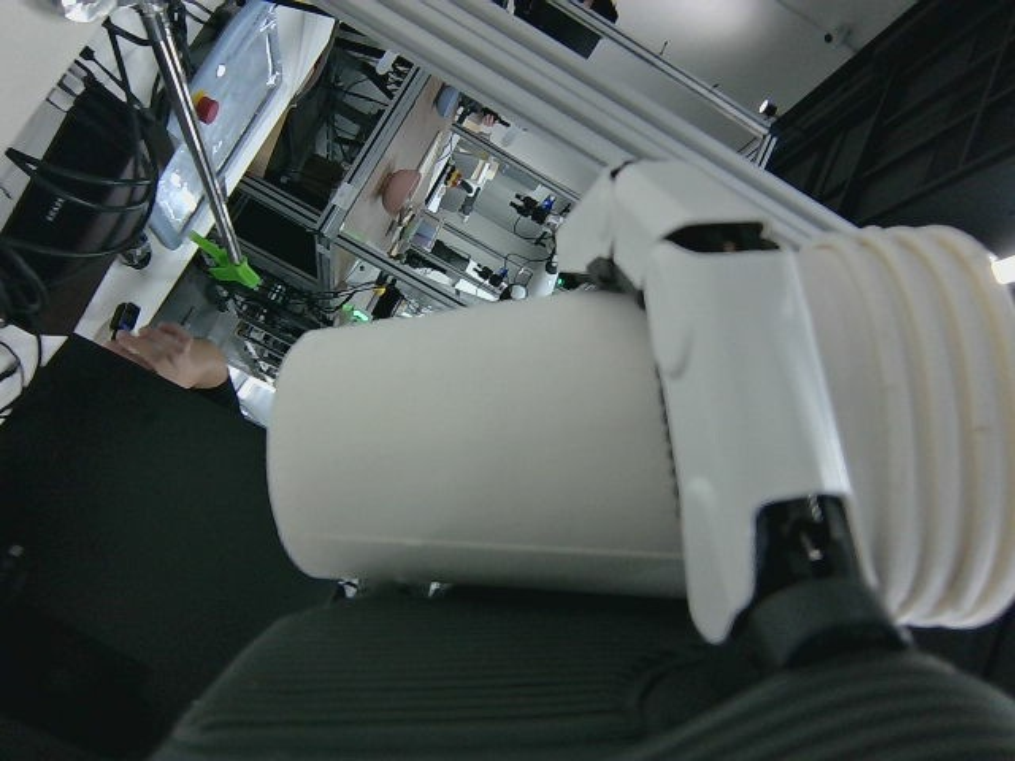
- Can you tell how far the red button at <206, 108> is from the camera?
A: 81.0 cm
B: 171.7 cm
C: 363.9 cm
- A: 81.0 cm
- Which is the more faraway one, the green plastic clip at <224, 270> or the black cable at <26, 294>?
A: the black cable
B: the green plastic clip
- B: the green plastic clip
